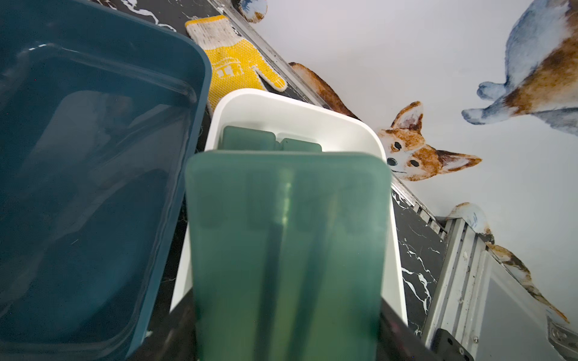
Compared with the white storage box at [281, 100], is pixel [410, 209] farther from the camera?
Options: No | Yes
Yes

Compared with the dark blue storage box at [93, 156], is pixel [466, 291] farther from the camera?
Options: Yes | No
Yes

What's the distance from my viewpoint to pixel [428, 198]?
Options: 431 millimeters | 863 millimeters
431 millimeters

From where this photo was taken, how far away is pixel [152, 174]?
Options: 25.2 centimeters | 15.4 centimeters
25.2 centimeters

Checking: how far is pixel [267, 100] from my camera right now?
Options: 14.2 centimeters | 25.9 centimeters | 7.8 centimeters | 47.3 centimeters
25.9 centimeters

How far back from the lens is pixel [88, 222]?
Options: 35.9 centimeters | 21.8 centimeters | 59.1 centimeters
21.8 centimeters

